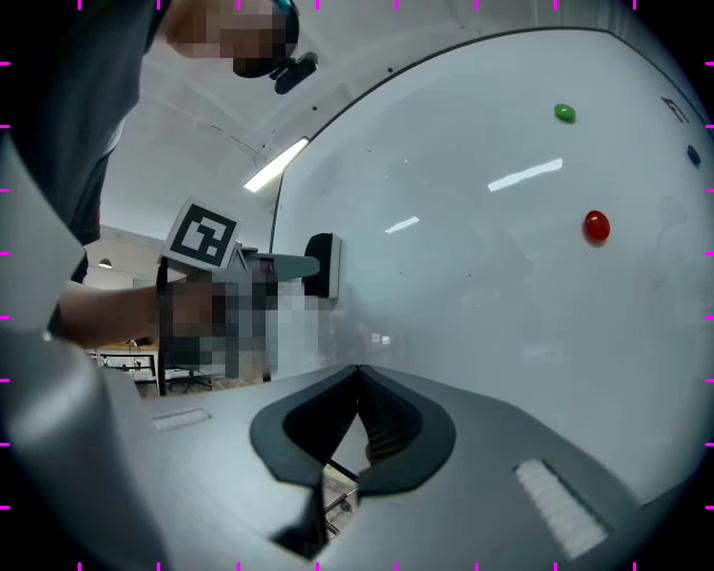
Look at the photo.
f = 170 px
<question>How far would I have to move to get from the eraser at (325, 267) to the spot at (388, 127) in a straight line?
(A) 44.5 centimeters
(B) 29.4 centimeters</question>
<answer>B</answer>
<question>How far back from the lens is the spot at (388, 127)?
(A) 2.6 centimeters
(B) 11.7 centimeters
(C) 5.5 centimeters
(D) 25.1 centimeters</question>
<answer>D</answer>
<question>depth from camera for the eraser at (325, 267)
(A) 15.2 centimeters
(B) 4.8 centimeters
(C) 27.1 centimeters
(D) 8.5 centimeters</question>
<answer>C</answer>
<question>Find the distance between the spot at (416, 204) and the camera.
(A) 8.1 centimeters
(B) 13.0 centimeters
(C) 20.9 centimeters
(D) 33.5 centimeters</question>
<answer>C</answer>
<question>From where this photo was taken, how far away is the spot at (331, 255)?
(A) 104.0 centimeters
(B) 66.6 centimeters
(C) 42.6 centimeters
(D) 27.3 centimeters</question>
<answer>D</answer>
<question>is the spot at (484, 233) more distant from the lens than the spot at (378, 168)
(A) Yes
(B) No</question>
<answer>B</answer>
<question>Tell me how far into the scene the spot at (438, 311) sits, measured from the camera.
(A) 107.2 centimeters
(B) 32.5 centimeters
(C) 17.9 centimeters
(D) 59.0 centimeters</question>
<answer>C</answer>
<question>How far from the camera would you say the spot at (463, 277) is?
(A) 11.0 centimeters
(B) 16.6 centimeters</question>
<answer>B</answer>
